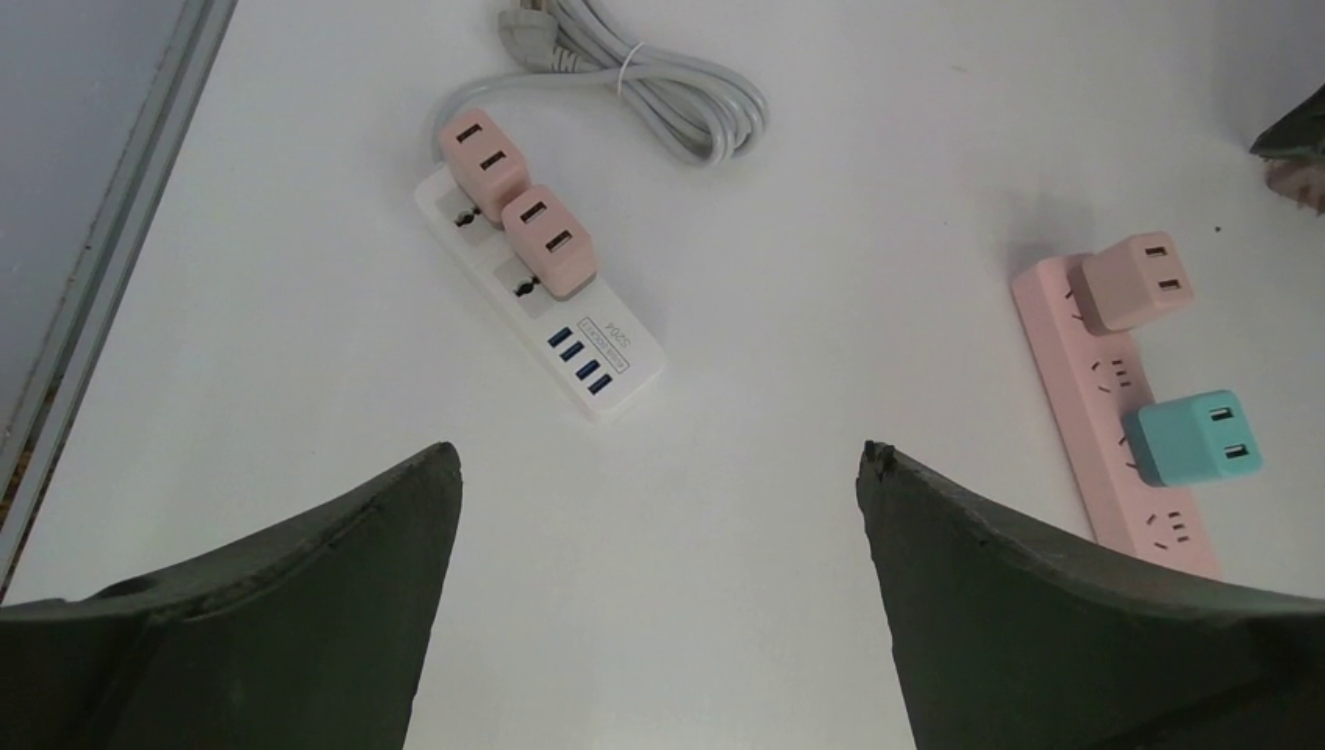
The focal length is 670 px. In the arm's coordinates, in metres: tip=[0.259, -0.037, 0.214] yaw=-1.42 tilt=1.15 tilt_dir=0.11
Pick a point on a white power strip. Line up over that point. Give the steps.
White power strip: pixel (607, 375)
Spot straight below the gripper: (624, 517)
Error right in the picture: about -0.010 m
Error up in the picture: about 0.066 m
Picture right, in the arm's axes = (cos(yaw), sin(yaw)) = (cos(-1.42), sin(-1.42)) = (0.150, -0.989)
Picture up, in the arm's axes = (-sin(yaw), cos(yaw)) = (0.989, 0.150)
Move = error right * picture right + error up * picture up = -0.010 * (0.150, -0.989) + 0.066 * (0.989, 0.150) = (0.064, 0.020) m
Target = tip + move = (0.259, -0.037) + (0.064, 0.020) = (0.323, -0.017) m
Length of the move = sqrt(0.064^2 + 0.020^2) = 0.067 m
Already lined up (within 0.02 m)? 0.067 >= 0.02, so no
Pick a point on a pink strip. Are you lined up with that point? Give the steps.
Pink strip: pixel (1094, 391)
Spot straight below the gripper: (624, 517)
Error right in the picture: about 0.251 m
Error up in the picture: about 0.064 m
Picture right, in the arm's axes = (cos(yaw), sin(yaw)) = (cos(-1.42), sin(-1.42)) = (0.150, -0.989)
Picture up, in the arm's axes = (-sin(yaw), cos(yaw)) = (0.989, 0.150)
Move = error right * picture right + error up * picture up = 0.251 * (0.150, -0.989) + 0.064 * (0.989, 0.150) = (0.101, -0.239) m
Target = tip + move = (0.259, -0.037) + (0.101, -0.239) = (0.360, -0.276) m
Length of the move = sqrt(0.101^2 + (-0.239)^2) = 0.259 m
Lined up (within 0.02 m)? 0.259 >= 0.02, so no
